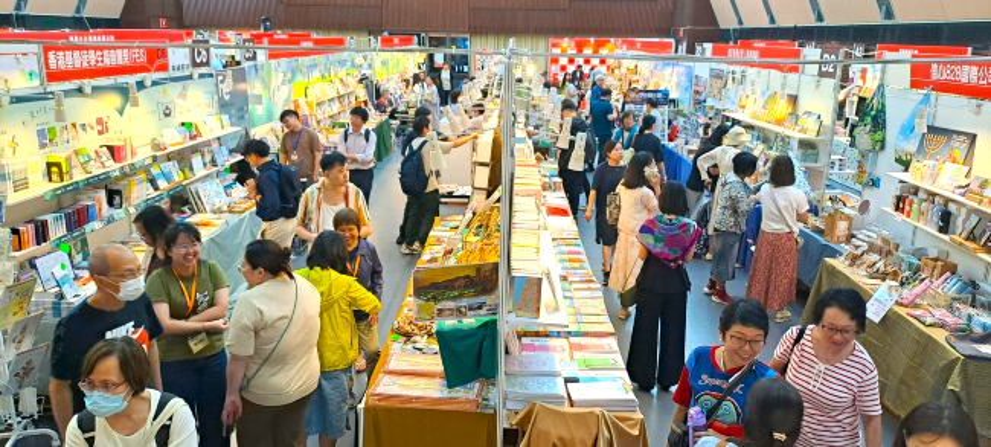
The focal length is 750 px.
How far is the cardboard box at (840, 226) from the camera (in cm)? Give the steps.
Edges: (838, 209), (838, 243)
True size ≈ 30.7 cm
Apparent size = 243 - 209 = 34 px
Distance from the camera = focal length × true size / apparent size = 750 × 30.7 / 34 = 677.2 cm
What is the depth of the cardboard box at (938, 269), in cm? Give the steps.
Edges: (920, 268), (957, 268)
True size ≈ 26.9 cm
Apparent size = 957 - 920 = 37 px
Distance from the camera = focal length × true size / apparent size = 750 × 26.9 / 37 = 545.3 cm
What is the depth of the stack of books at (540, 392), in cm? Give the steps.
Edges: (504, 392), (566, 392)
True size ≈ 29.0 cm
Apparent size = 566 - 504 = 62 px
Distance from the camera = focal length × true size / apparent size = 750 × 29.0 / 62 = 350.8 cm
